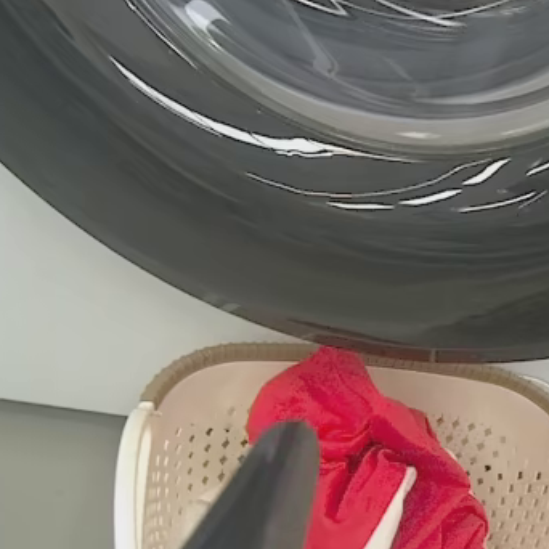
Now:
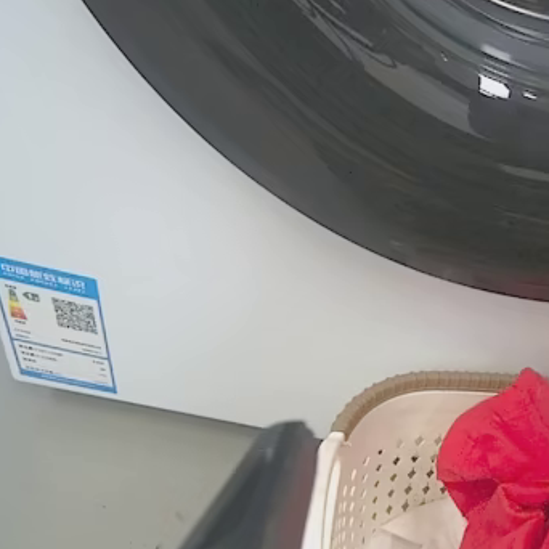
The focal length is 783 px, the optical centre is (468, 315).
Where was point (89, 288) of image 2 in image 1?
out of view
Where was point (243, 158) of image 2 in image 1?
[43, 135]
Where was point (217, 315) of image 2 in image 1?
[19, 294]
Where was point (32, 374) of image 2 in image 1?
out of view
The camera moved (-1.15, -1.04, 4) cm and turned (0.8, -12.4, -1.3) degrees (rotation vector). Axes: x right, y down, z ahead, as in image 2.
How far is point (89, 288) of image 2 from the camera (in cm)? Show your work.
In image 1: out of view, so can't triangulate
Estimated depth ~ 46.7 cm
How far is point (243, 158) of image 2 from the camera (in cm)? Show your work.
In image 1: (43, 135)
Lens distortion: too large to triangulate
Estimated depth ~ 35.5 cm
